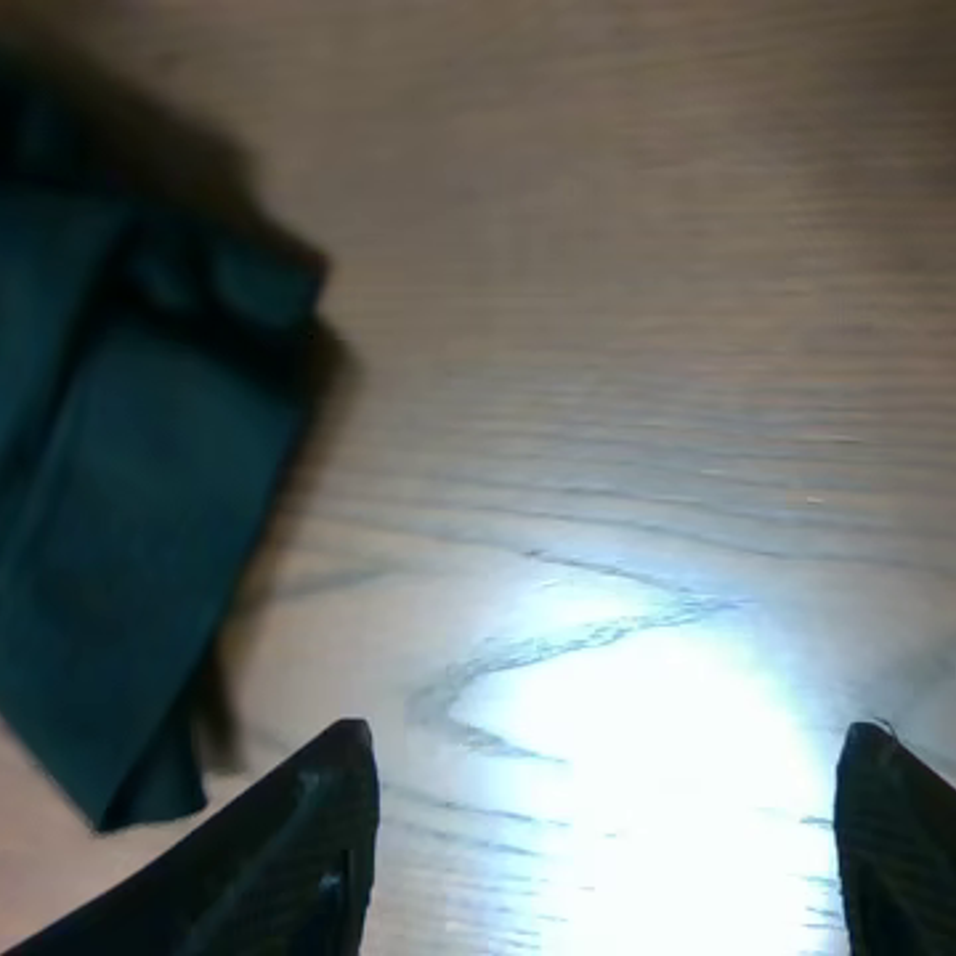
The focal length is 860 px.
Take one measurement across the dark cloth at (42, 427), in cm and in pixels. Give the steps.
Physical size ≈ 21.7 cm
Edge pixels: (42, 88), (42, 763)
Apparent size = 763 - 88 = 675 px
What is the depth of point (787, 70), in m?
0.227
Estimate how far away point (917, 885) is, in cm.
7.3
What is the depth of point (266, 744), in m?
0.298
